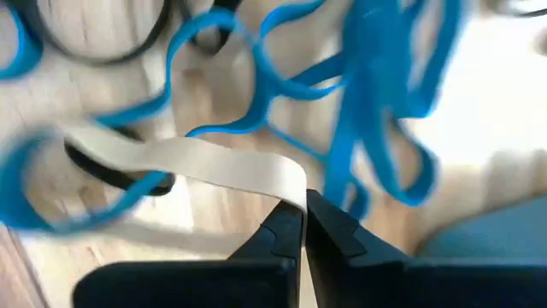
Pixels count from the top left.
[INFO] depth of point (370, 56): 15 centimeters.
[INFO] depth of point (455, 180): 21 centimeters.
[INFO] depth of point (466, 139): 21 centimeters.
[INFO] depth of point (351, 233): 7 centimeters.
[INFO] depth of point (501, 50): 20 centimeters.
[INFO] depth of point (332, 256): 7 centimeters.
